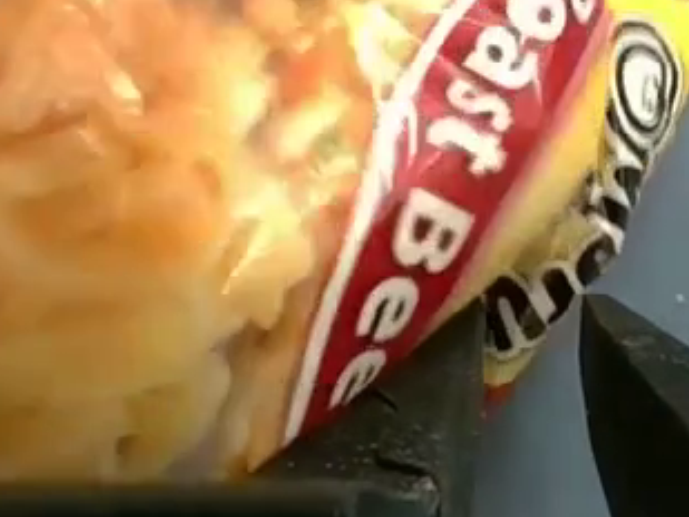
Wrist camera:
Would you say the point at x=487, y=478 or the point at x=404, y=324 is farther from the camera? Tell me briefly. Farther: the point at x=487, y=478
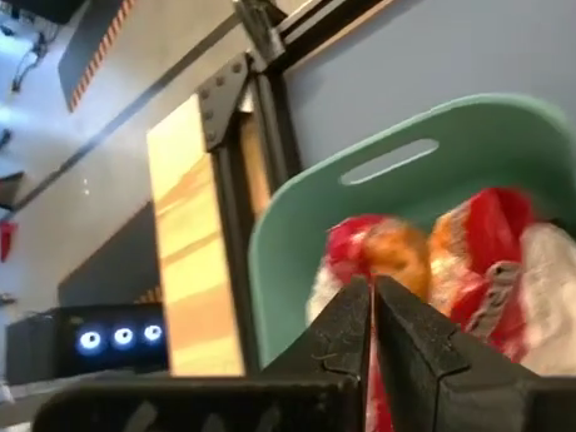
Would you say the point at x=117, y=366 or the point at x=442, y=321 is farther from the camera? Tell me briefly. Farther: the point at x=117, y=366
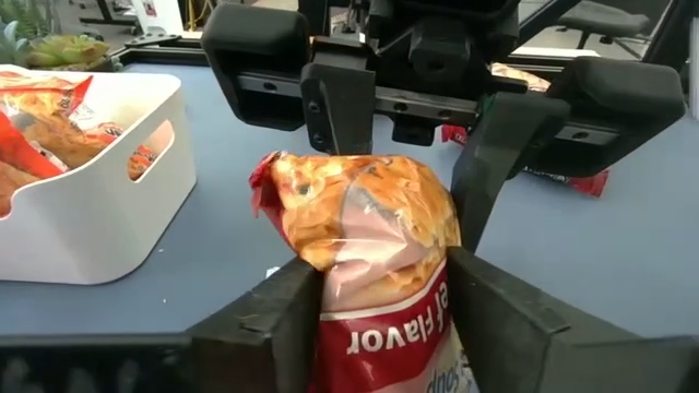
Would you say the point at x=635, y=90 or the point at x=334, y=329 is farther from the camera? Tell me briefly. Farther: the point at x=635, y=90
